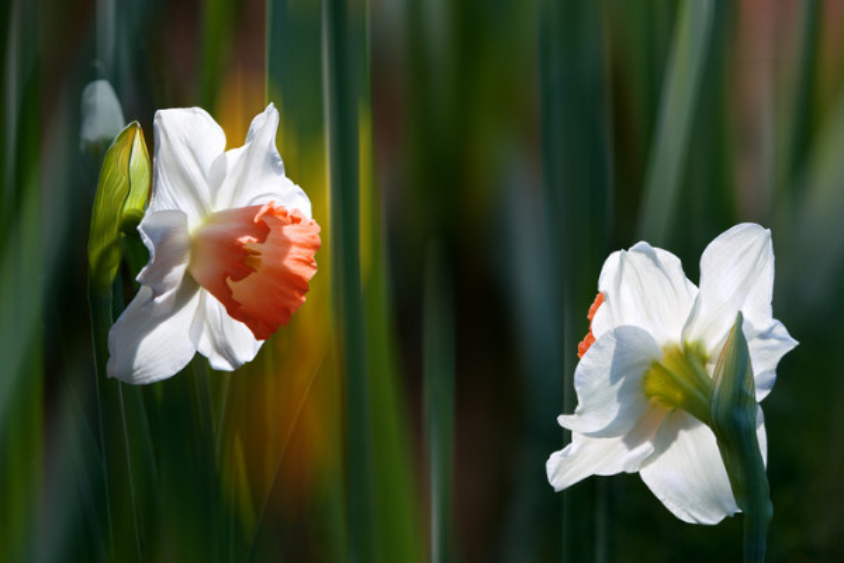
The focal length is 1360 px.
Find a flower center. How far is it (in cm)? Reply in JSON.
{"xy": [256, 262], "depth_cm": 39.3}
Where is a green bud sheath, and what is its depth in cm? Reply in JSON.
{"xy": [117, 204], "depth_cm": 38.2}
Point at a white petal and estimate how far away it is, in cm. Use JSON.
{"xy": [733, 285], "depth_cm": 35.8}
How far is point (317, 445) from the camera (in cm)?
51.6
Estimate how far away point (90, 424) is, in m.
0.506
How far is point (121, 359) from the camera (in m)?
0.377
